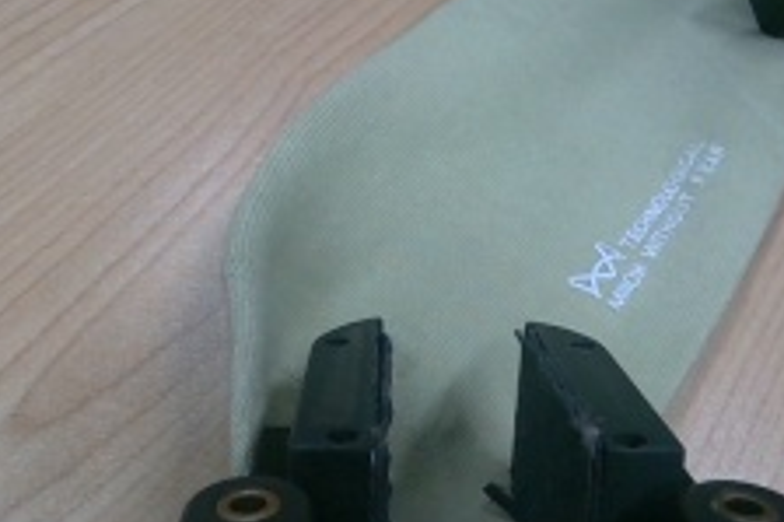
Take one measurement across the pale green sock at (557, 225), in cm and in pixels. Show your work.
Actual span ≈ 7.8 cm
Endpoints: (362, 70), (702, 341)
Apparent span = sqrt((702 - 362)^2 + (341 - 70)^2) = 435 px
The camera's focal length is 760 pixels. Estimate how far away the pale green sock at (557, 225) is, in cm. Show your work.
Depth = focal length * actual span / apparent span = 760 * 7.8 / 435 = 13.6 cm
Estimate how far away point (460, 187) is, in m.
0.14
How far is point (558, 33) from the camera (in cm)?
15.5
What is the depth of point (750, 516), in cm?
6.8
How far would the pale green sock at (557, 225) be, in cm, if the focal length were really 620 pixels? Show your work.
Depth = focal length * actual span / apparent span = 620 * 7.8 / 435 = 11.1 cm
